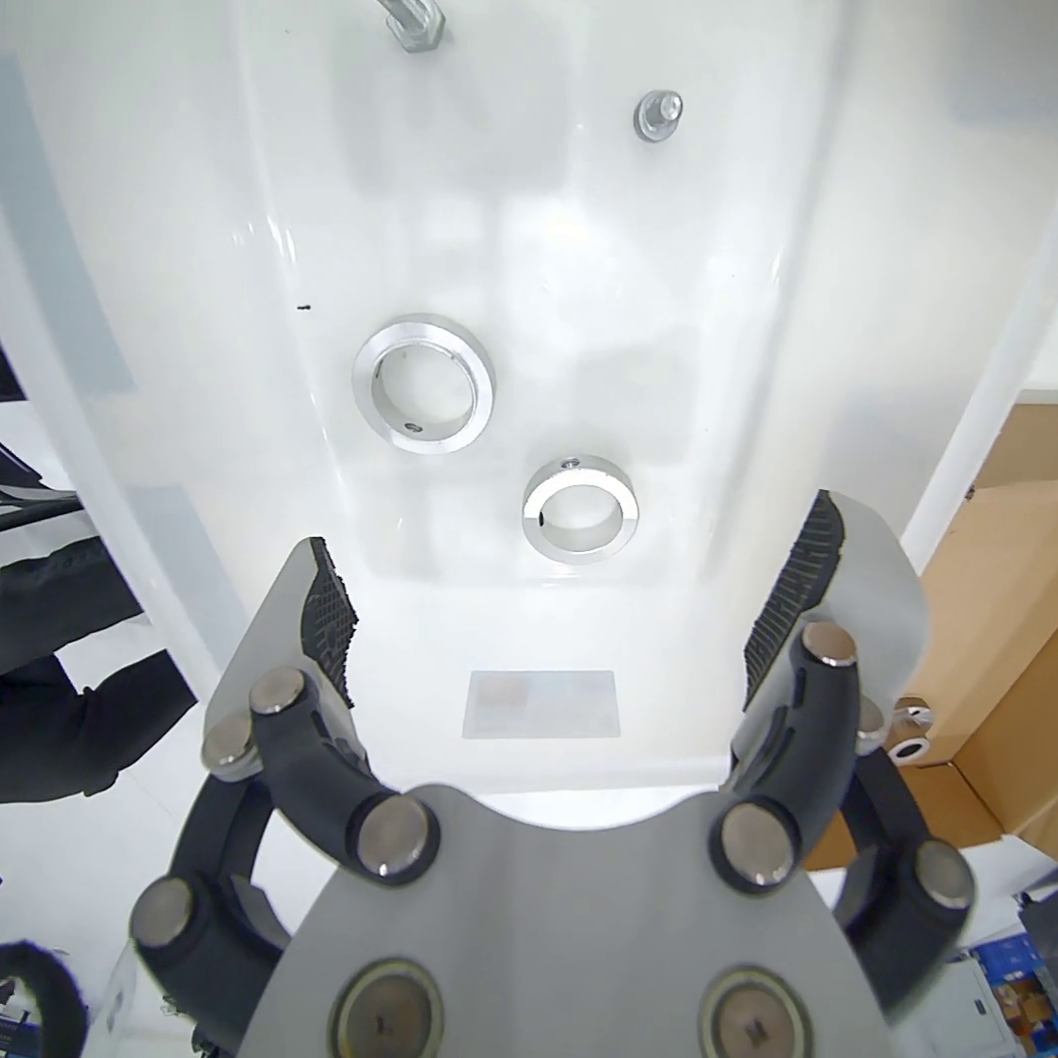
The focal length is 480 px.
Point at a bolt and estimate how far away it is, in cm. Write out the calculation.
Pixel: (655, 113)
Opposite edges: (647, 140), (668, 89)
Span in the image = √((668 - 647)² + (140 - 89)²) = 55 px
Real span ≈ 1.5 cm
Distance from the camera = focal length · real span / span in the image = 480 · 1.5 / 55 = 13.1 cm
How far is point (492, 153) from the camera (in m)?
0.143
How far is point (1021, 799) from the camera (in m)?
0.322
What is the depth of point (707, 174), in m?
0.148
